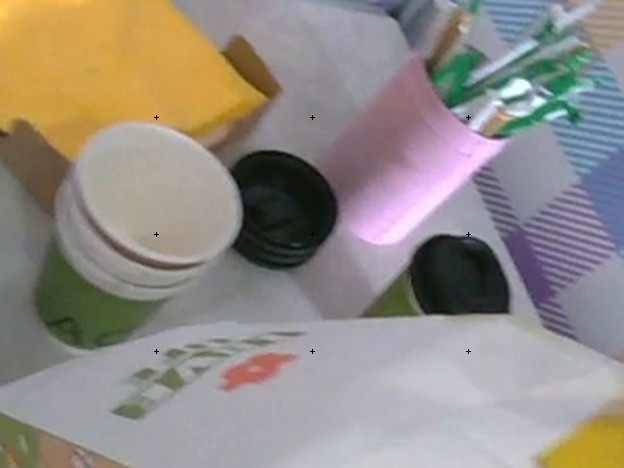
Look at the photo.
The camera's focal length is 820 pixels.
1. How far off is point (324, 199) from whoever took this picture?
25.8 inches
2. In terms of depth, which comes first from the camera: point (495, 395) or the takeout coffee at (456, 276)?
point (495, 395)
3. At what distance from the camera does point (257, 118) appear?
27.1 inches
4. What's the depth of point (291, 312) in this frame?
25.2 inches
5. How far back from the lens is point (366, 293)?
27.3 inches
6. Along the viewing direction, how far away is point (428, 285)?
22.3 inches
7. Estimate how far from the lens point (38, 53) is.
23.6 inches
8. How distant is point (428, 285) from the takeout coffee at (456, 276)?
0.9 inches
